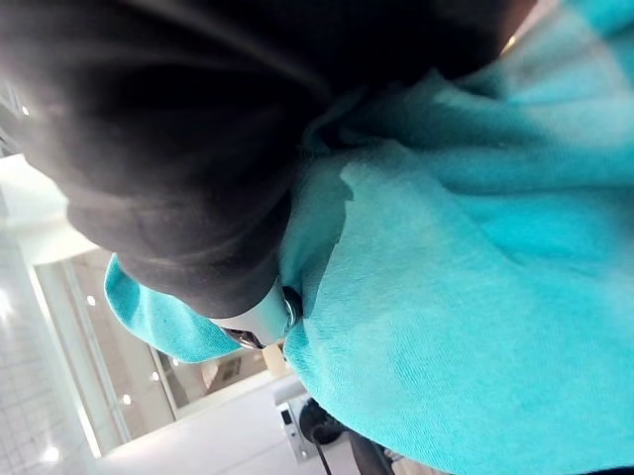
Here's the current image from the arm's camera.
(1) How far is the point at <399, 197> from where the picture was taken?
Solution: 74 mm
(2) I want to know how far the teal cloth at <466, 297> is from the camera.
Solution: 79 mm
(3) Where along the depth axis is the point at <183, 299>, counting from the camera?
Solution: 73 mm
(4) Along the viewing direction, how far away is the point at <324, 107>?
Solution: 69 mm
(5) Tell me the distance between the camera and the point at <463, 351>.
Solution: 84 mm
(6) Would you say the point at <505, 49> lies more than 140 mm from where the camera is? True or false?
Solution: false
